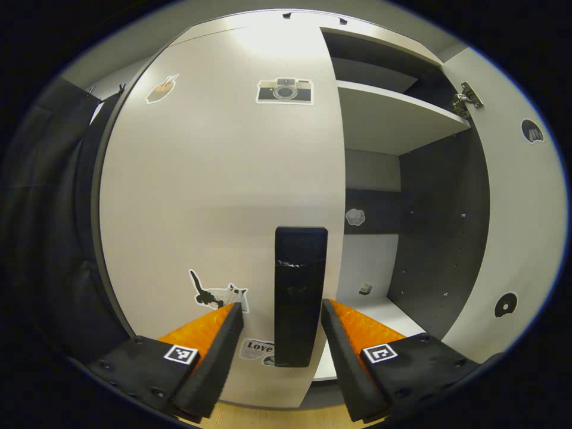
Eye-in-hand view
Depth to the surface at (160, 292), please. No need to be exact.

around 0.15 m

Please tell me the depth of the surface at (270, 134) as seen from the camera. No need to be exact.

around 0.14 m

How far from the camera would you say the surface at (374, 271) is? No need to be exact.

around 0.44 m

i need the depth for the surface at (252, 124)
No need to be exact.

around 0.14 m

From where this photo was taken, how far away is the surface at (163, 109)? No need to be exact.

around 0.14 m

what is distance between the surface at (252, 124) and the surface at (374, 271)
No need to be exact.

around 0.47 m

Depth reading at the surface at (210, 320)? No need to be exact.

around 0.10 m

